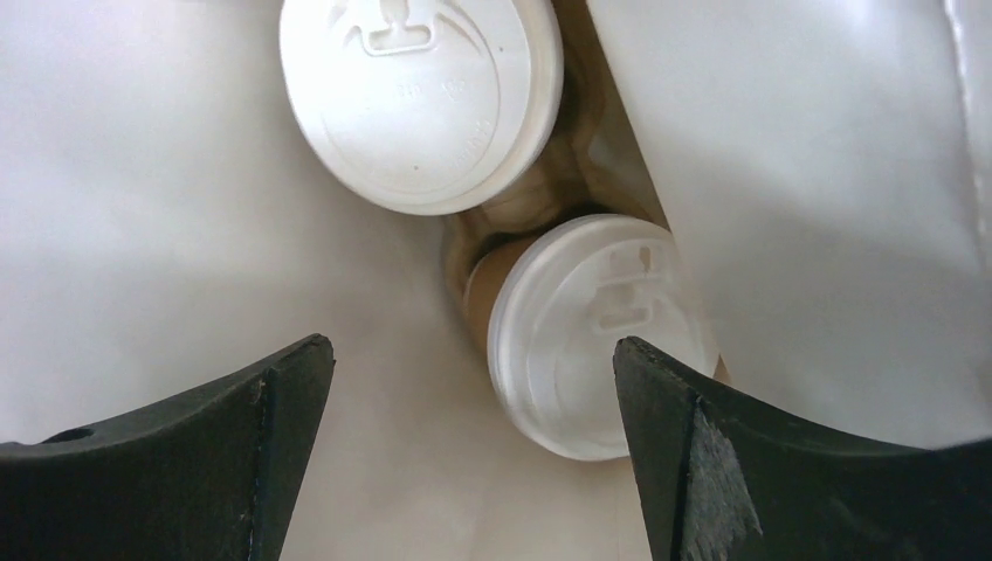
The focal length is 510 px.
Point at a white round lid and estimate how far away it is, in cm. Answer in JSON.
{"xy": [425, 76], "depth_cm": 15.1}
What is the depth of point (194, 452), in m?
0.081
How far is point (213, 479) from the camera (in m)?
0.087
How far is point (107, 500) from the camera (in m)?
0.063
